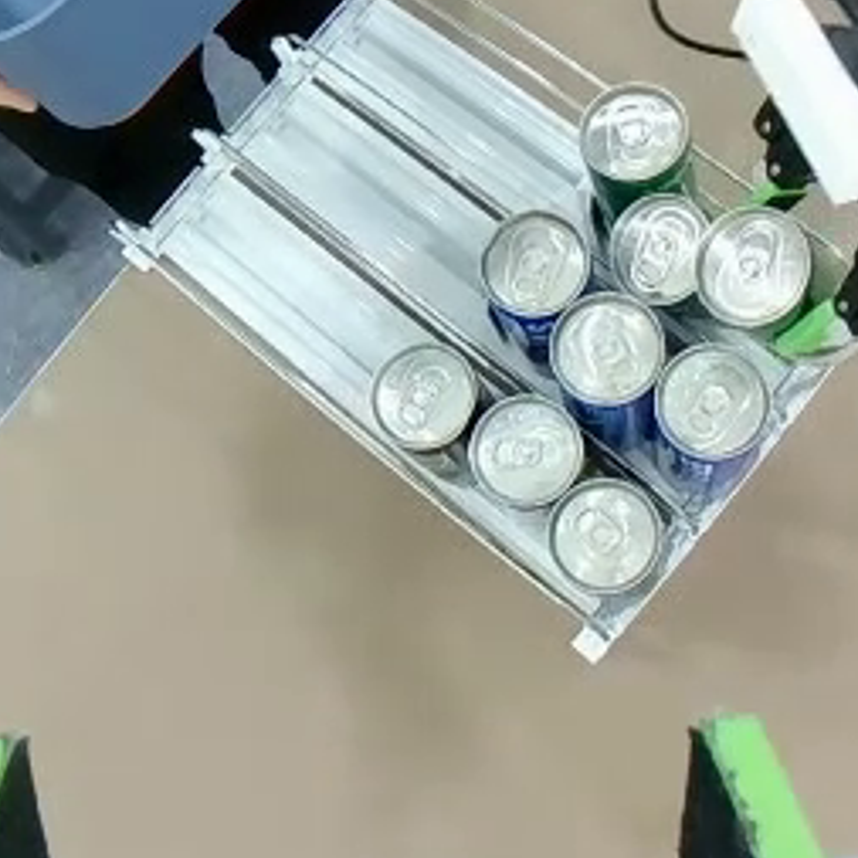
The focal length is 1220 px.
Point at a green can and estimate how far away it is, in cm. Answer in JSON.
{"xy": [635, 137], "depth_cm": 54.8}
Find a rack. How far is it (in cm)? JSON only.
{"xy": [334, 225], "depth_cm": 72.7}
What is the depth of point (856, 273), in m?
0.461
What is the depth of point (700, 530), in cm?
63.7
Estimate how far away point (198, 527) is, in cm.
71.0
